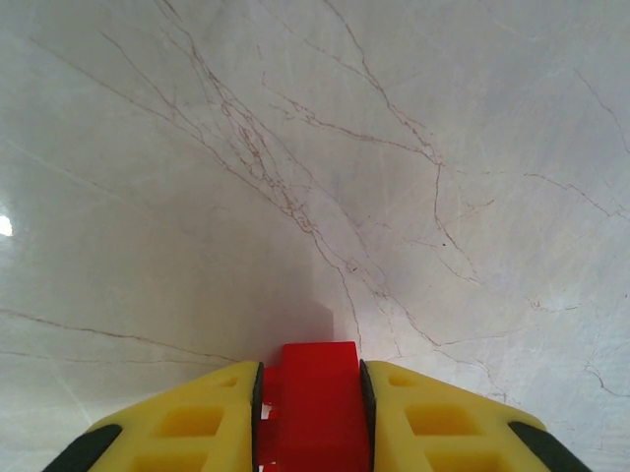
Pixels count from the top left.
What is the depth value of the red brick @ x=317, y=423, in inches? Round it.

Looks like 3 in.

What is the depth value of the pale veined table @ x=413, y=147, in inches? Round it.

Looks like 4 in.

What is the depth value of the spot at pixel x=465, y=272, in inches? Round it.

Looks like 5 in.

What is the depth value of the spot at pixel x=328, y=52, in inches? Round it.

Looks like 3 in.

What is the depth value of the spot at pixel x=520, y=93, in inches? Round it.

Looks like 4 in.

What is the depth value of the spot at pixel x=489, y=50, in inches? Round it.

Looks like 4 in.

